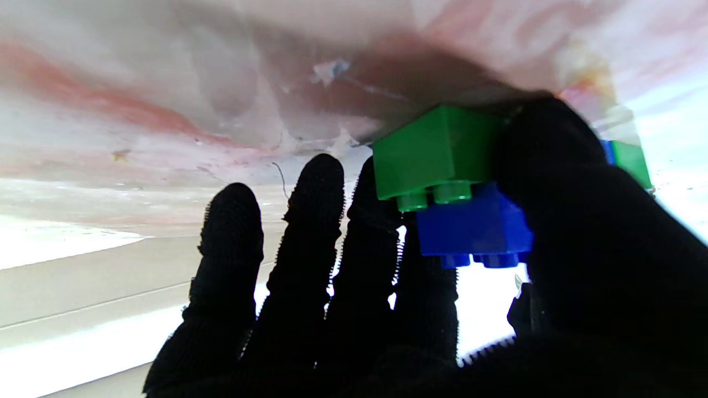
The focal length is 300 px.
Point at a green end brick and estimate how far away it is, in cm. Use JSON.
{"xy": [431, 158], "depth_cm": 8.0}
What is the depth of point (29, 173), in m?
0.10
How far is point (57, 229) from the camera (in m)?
0.23
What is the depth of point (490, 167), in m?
0.08
